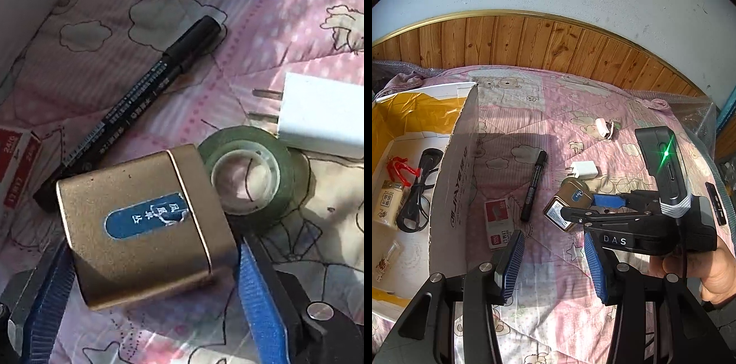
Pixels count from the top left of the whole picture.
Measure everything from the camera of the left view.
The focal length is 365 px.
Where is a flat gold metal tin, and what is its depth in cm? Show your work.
Pixel: (138, 227)
Endpoints: (72, 250), (221, 207)
Span in the image = sqrt((221 - 72)^2 + (250 - 207)^2) = 155 px
Real span ≈ 5.0 cm
Depth = focal length * real span / span in the image = 365 * 5.0 / 155 = 11.8 cm
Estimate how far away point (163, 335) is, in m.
0.14
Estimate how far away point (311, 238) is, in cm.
14.1
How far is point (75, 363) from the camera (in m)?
0.15
